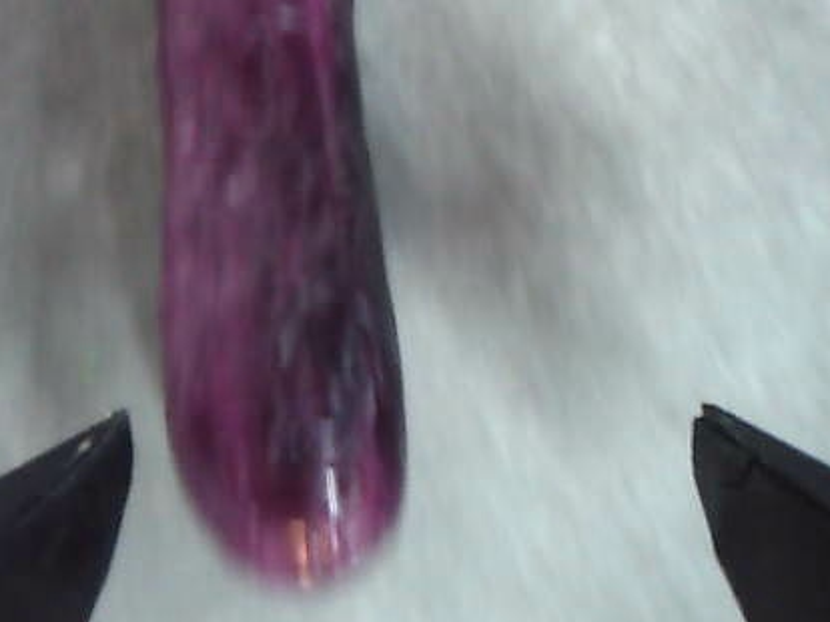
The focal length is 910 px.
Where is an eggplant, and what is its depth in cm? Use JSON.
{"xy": [275, 316], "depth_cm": 14.7}
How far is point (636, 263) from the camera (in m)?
0.188
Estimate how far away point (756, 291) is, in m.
0.190
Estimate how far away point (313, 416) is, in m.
0.146
